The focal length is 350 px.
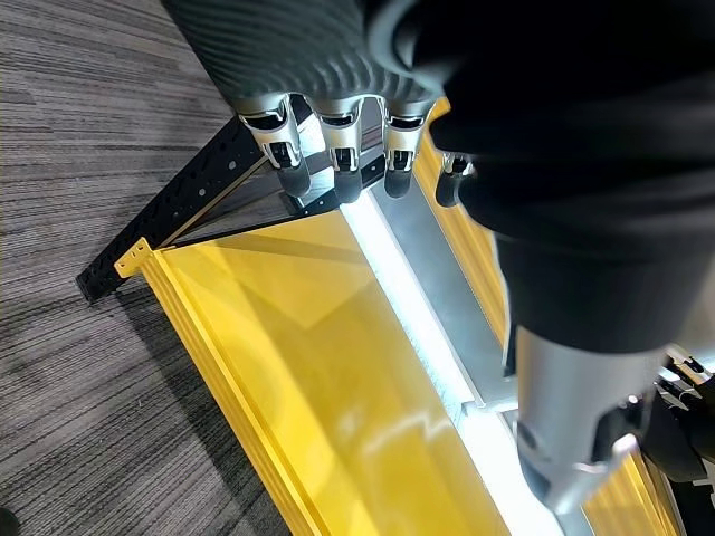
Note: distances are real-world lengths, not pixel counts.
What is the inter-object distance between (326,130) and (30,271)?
1.838 feet

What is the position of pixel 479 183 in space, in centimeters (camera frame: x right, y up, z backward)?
(2.0, 1.8, -6.2)

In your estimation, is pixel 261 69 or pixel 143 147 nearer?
pixel 261 69

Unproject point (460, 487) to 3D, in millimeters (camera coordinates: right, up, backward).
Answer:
(204, -434, -753)

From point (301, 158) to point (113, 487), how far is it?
538 mm

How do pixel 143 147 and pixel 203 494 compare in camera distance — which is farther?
pixel 143 147

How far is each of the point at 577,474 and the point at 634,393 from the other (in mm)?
24

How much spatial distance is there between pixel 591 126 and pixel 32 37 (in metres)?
0.95

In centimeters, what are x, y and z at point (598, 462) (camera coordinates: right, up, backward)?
(4.7, -3.6, -7.0)

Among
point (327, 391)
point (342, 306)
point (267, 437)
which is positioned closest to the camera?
point (267, 437)

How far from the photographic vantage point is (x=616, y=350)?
56 millimetres

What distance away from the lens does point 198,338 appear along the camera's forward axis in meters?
0.42

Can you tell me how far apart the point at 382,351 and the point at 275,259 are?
29.2 centimetres

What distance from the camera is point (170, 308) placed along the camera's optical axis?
428 millimetres

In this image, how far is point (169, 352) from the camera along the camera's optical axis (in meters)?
0.58

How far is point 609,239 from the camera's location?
0.05 m

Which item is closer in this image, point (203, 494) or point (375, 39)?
point (375, 39)

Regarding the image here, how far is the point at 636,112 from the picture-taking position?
4.3 cm

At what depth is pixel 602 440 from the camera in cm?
6.7

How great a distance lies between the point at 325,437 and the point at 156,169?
2.030 feet

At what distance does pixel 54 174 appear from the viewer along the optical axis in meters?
0.55

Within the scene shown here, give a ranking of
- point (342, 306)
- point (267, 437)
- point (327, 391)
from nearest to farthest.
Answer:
1. point (267, 437)
2. point (327, 391)
3. point (342, 306)

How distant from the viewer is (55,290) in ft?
1.62
